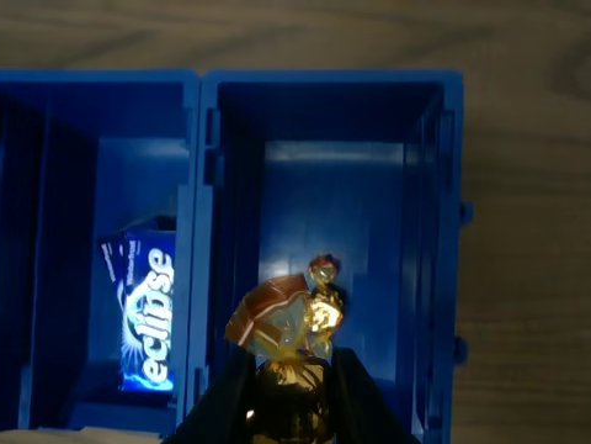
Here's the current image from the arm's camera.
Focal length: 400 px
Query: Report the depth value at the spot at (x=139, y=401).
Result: 21 centimetres.
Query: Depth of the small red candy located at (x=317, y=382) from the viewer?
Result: I can't spot any small red candy.
